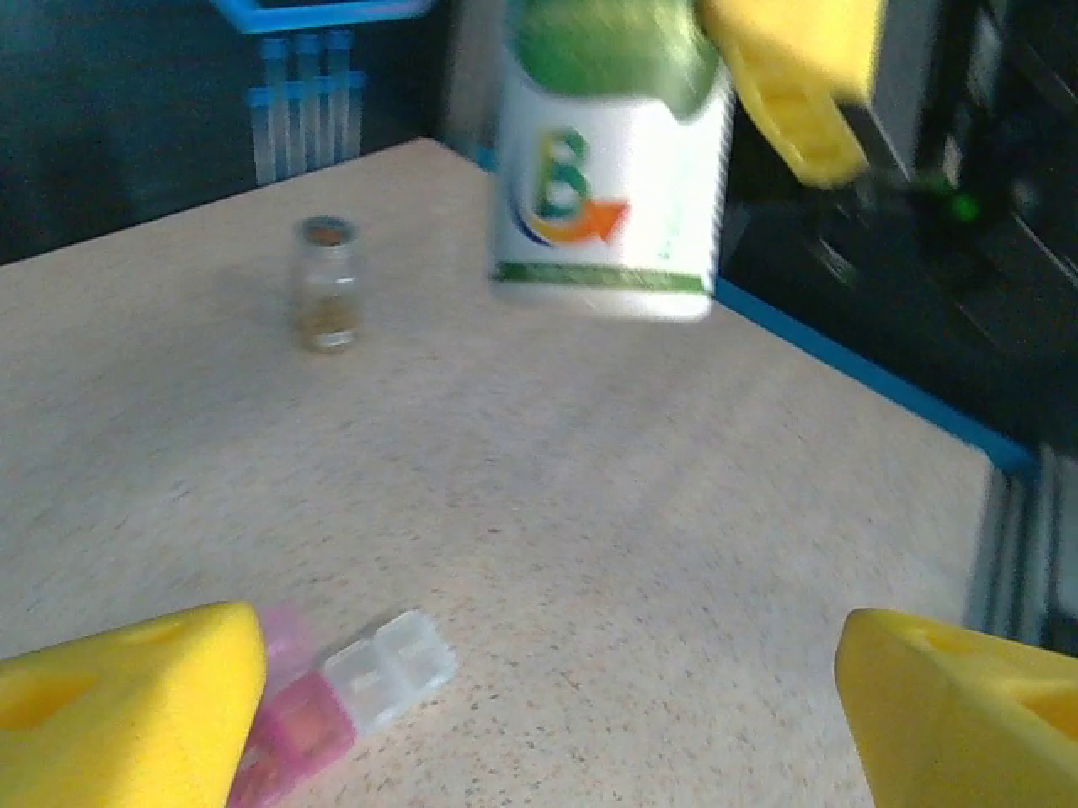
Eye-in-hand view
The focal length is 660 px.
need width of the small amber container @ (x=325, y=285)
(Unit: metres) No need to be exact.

approximately 0.05 m

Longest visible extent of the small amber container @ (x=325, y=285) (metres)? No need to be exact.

approximately 0.10 m

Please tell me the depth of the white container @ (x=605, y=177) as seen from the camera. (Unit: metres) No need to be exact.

approximately 0.12 m

